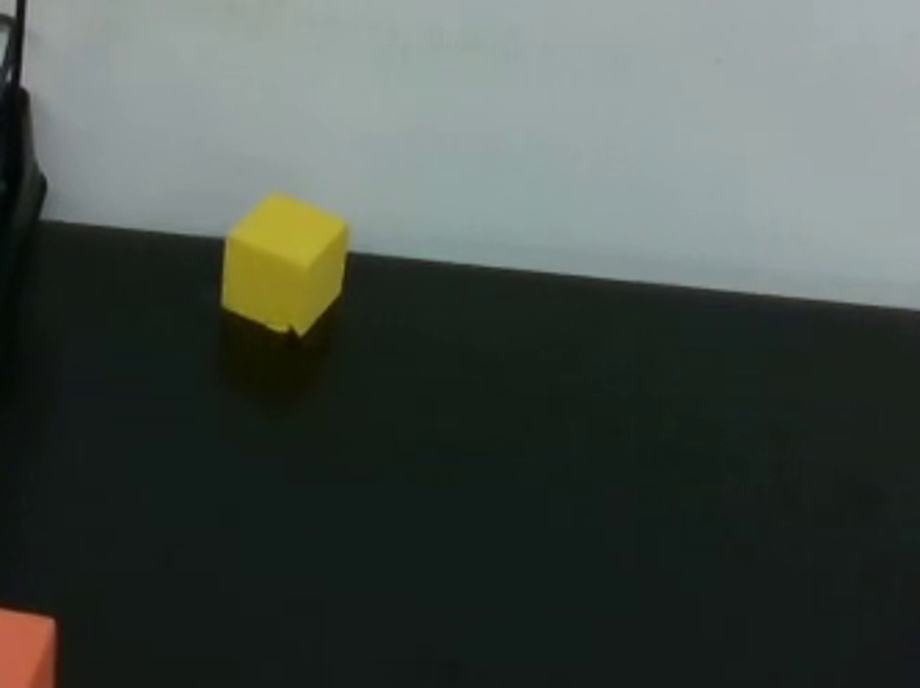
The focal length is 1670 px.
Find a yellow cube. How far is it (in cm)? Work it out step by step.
Position in the image: (290, 249)
Endpoints: (260, 324), (308, 204)
Apparent size = sqrt((308 - 260)^2 + (324 - 204)^2) = 129 px
Real size ≈ 5.1 cm
Depth = focal length * real size / apparent size = 1670 * 5.1 / 129 = 66.0 cm
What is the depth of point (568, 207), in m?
0.724
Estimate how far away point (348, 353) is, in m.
0.645
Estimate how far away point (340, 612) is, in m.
0.545
